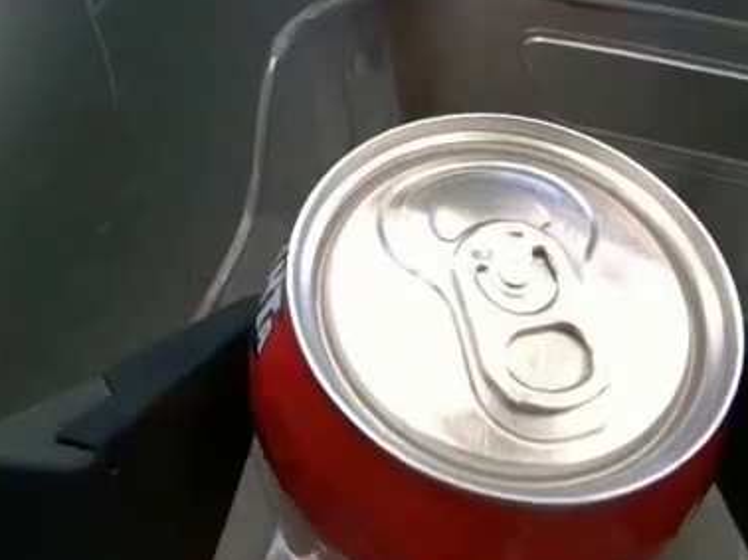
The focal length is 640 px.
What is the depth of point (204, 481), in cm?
8.1
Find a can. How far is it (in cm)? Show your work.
Pixel: (499, 331)
Edges: (256, 342), (743, 342)
Span in the image = 743 - 256 = 487 px
Physical span ~ 6.2 cm
Depth = focal length * physical span / span in the image = 640 * 6.2 / 487 = 8.1 cm
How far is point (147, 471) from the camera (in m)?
0.068
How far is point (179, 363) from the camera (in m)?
0.079
